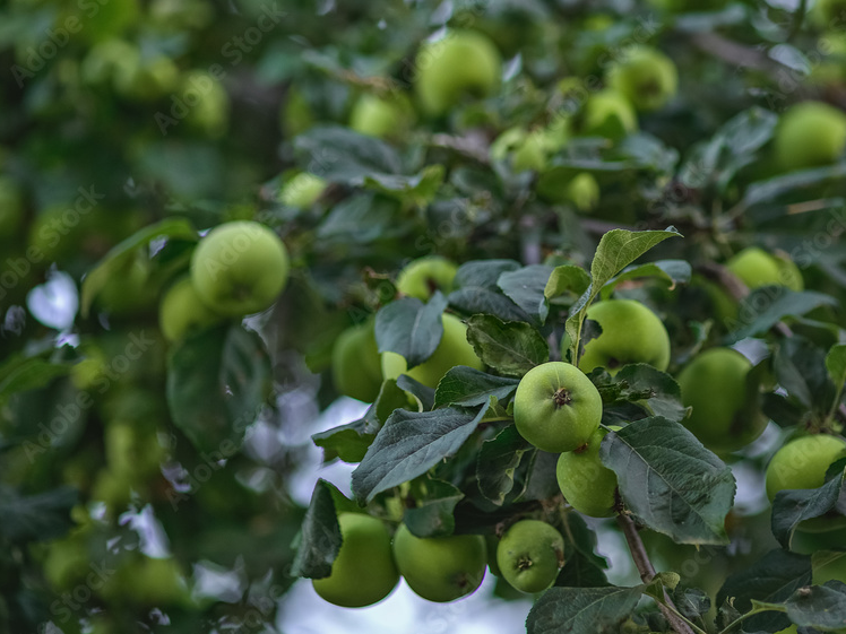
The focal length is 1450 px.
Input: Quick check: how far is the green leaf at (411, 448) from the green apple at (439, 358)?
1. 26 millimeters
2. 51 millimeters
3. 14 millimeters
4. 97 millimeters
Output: 4
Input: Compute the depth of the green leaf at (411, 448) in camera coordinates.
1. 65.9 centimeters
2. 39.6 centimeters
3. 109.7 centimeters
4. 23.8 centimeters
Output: 1
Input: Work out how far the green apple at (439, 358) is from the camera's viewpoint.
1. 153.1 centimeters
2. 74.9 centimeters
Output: 2
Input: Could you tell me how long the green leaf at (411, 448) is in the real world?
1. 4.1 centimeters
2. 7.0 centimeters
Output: 2
